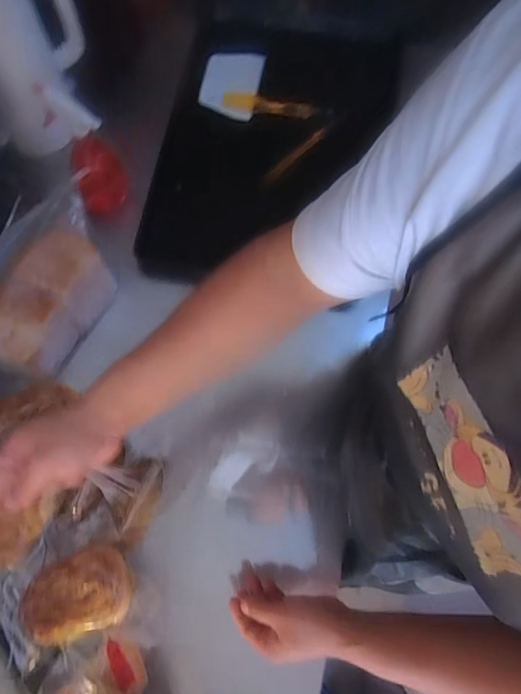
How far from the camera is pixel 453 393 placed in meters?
0.321

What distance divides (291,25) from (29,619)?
3.832ft

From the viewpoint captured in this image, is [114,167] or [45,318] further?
[114,167]

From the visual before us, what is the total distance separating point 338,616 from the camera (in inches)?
16.73

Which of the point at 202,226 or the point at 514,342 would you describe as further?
the point at 202,226

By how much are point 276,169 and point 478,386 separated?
0.662 metres

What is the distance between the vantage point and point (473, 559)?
327 mm

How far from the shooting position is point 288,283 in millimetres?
408

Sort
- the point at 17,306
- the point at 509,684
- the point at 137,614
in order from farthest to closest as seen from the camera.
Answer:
the point at 17,306 → the point at 137,614 → the point at 509,684

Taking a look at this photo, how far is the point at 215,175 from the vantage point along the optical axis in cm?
83.1

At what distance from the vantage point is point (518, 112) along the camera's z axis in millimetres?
233

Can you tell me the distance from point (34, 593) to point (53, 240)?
1.611 feet

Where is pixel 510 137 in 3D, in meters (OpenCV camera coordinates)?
(0.121, -0.100, 0.238)

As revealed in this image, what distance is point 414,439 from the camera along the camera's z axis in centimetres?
37.5

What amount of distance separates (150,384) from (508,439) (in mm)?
285

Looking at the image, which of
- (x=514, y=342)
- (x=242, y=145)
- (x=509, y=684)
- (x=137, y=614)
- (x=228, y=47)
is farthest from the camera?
(x=228, y=47)

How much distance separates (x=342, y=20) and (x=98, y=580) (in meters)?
1.105

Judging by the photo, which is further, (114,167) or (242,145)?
(242,145)

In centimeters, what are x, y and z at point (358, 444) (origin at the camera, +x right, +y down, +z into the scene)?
(11.7, 12.2, 52.4)

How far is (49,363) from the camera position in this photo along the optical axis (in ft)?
2.052

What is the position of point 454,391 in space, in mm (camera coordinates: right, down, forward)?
(138, 34, 320)

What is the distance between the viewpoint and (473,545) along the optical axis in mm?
326

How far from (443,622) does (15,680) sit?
52.1 cm
